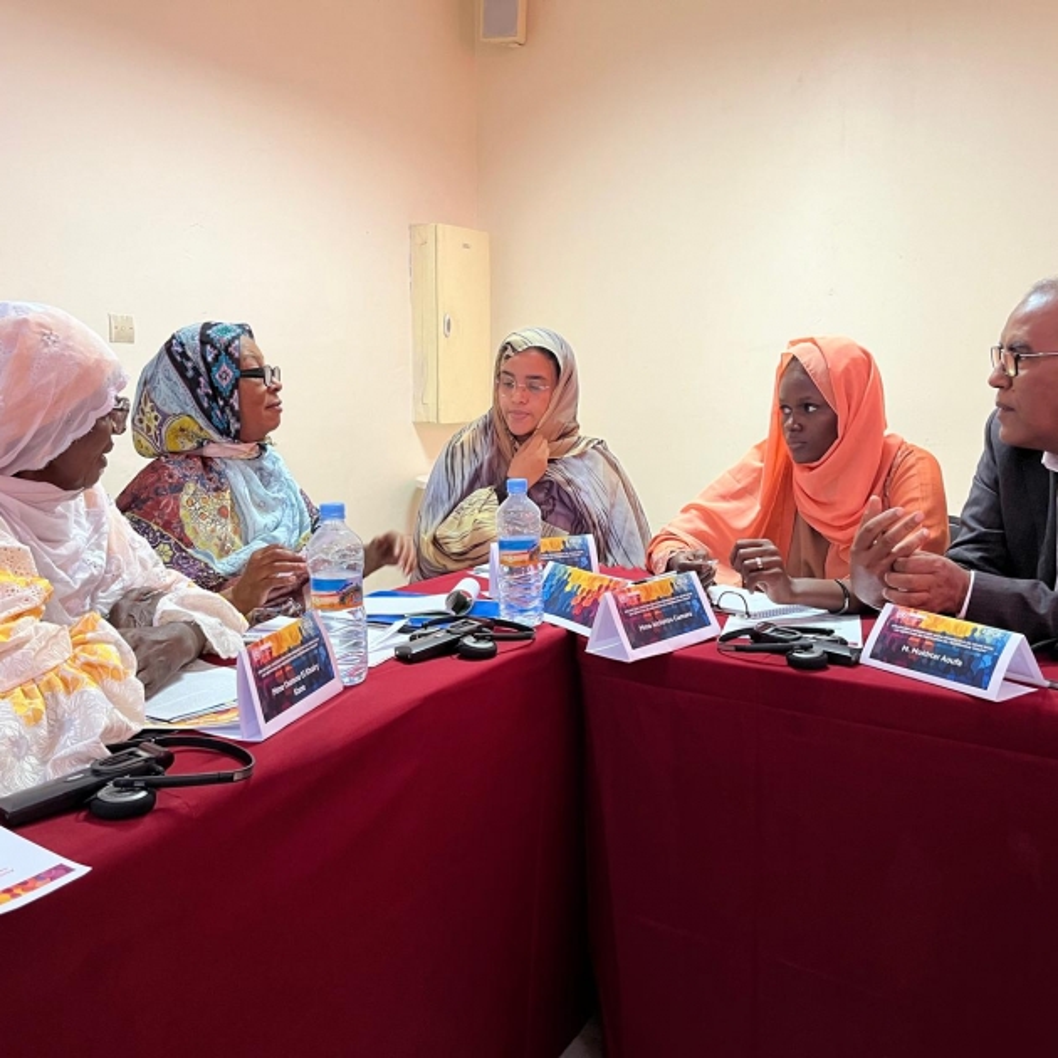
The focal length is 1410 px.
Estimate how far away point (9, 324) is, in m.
1.689
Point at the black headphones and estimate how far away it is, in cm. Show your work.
Position in the image: (146, 785)
Edge pixels: (89, 801), (247, 749)
Apparent size = √((247 - 89)² + (801 - 749)²) = 166 px
Real size ≈ 16.0 cm
Depth = focal length × real size / apparent size = 1410 × 16.0 / 166 = 135.9 cm
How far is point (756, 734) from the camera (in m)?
1.712
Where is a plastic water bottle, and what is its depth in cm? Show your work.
Position in the image: (340, 590)
Edge pixels: (328, 504), (353, 684)
Apparent size = √((353 - 328)² + (684 - 504)²) = 182 px
Real size ≈ 21.9 cm
Depth = focal length × real size / apparent size = 1410 × 21.9 / 182 = 169.7 cm
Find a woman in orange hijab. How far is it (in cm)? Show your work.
Position in the image: (808, 486)
Edge pixels: (717, 580), (882, 392)
Apparent size = √((882 - 717)² + (580 - 392)²) = 250 px
Real size ≈ 40.2 cm
Depth = focal length × real size / apparent size = 1410 × 40.2 / 250 = 226.7 cm
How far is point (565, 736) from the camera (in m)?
1.870
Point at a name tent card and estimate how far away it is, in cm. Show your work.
Position in the image: (953, 654)
Edge pixels: (870, 633), (1045, 680)
Apparent size = √((1045 - 870)² + (680 - 633)²) = 181 px
Real size ≈ 20.9 cm
Depth = focal length × real size / apparent size = 1410 × 20.9 / 181 = 162.8 cm
